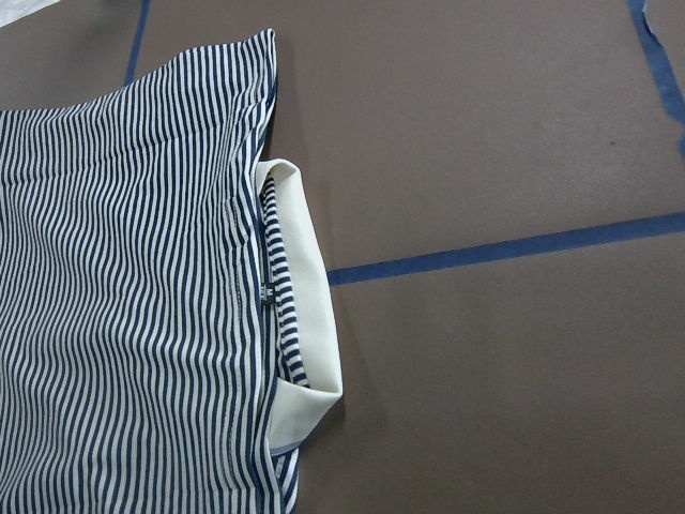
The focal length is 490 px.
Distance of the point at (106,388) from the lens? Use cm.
31.8 cm.
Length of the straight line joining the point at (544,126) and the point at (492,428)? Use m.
0.171 m.
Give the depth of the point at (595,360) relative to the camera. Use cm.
22.7 cm.
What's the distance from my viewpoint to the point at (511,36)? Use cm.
31.9 cm.
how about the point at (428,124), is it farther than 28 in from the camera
No.
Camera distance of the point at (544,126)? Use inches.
11.2 in.
